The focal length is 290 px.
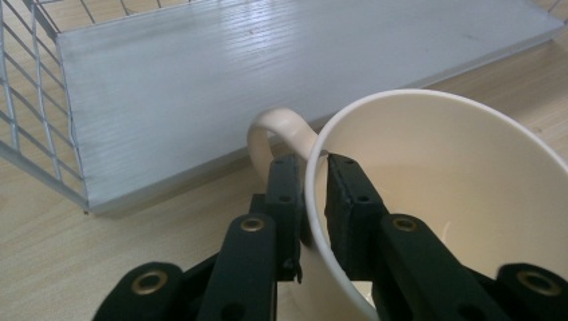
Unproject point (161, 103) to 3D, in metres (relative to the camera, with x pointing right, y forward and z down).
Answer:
(-0.079, 0.187, -0.037)

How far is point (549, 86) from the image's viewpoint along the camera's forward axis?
9.45 inches

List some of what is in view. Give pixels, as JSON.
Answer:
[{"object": "handle", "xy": [275, 131]}]

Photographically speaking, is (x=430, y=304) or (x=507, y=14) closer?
(x=430, y=304)

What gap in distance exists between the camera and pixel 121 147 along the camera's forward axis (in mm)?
169

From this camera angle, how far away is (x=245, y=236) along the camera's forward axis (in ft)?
0.22

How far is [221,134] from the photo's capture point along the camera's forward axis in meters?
0.18

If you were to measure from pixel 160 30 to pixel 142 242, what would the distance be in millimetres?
163

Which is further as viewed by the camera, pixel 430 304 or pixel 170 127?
pixel 170 127

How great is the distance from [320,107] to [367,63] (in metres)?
0.06

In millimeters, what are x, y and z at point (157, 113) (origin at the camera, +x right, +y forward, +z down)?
(-80, 184, -30)

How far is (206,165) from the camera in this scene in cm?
16.9

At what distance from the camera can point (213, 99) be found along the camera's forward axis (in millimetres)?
192

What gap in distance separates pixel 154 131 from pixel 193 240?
2.76 inches

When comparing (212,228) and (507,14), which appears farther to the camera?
(507,14)

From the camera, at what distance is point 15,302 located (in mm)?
138

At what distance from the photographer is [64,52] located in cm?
20.5

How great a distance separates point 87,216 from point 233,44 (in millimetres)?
151
